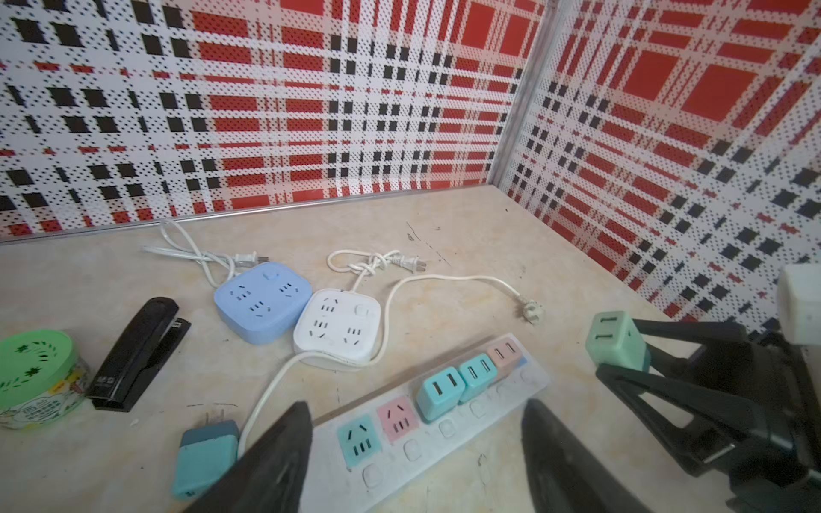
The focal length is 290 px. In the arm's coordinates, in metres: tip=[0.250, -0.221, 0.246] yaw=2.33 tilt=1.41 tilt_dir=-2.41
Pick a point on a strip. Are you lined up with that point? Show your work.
Strip: pixel (484, 407)
Where the gripper would land if lowered vertically: below the image
Offset right in the image ≈ 0.115 m
Offset up in the image ≈ 0.120 m
Image right, in the arm's axes = (cos(yaw), sin(yaw)) = (cos(2.33), sin(2.33)) = (-0.688, 0.725)
Image up, in the arm's axes = (-sin(yaw), cos(yaw)) = (-0.725, -0.688)
Move = offset right × image right + offset up × image up = 0.115 × (-0.688, 0.725) + 0.120 × (-0.725, -0.688) = (-0.166, 0.001) m
New position = tip + move = (0.250, -0.221) + (-0.166, 0.001) = (0.084, -0.220) m
Distance to move = √((-0.166)² + 0.001²) = 0.166 m
Lined up (within 0.02 m)? 0.166 ≥ 0.02, so no
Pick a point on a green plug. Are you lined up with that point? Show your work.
Green plug: pixel (614, 340)
Where the gripper would land if lowered vertically: below the image
Offset right in the image ≈ 0.155 m
Offset up in the image ≈ 0.087 m
Image right, in the arm's axes = (cos(yaw), sin(yaw)) = (cos(2.33), sin(2.33)) = (-0.688, 0.725)
Image up, in the arm's axes = (-sin(yaw), cos(yaw)) = (-0.725, -0.688)
Move = offset right × image right + offset up × image up = 0.155 × (-0.688, 0.725) + 0.087 × (-0.725, -0.688) = (-0.170, 0.053) m
New position = tip + move = (0.250, -0.221) + (-0.170, 0.053) = (0.080, -0.168) m
Distance to move = √((-0.170)² + 0.053²) = 0.178 m
Lined up (within 0.02 m)? 0.178 ≥ 0.02, so no
